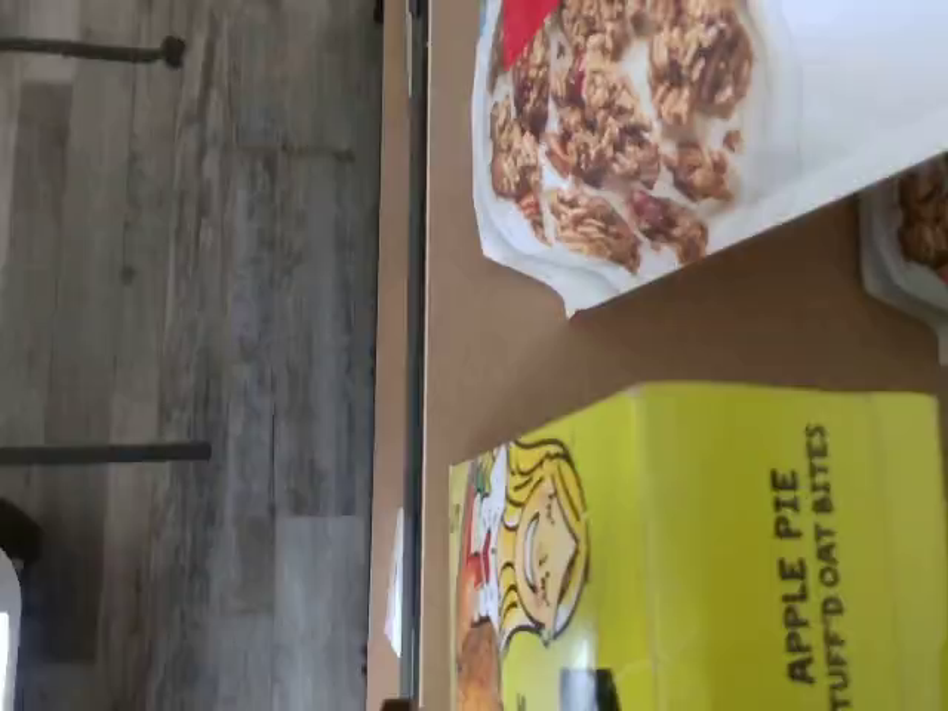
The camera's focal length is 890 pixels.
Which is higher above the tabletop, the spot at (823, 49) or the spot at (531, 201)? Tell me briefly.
It's the spot at (823, 49).

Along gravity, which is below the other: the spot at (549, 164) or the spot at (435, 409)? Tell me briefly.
The spot at (435, 409) is lower.

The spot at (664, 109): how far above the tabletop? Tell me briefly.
It's 10.6 centimeters up.

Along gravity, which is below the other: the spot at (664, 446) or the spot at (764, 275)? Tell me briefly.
It's the spot at (764, 275).

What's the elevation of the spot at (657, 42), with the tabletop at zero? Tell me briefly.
It's 11.2 centimeters up.

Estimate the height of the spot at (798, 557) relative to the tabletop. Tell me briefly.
It's 15.4 centimeters up.

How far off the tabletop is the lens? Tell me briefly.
The camera is at 27.2 centimeters.

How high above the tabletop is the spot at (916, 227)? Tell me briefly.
It's 3.0 centimeters up.

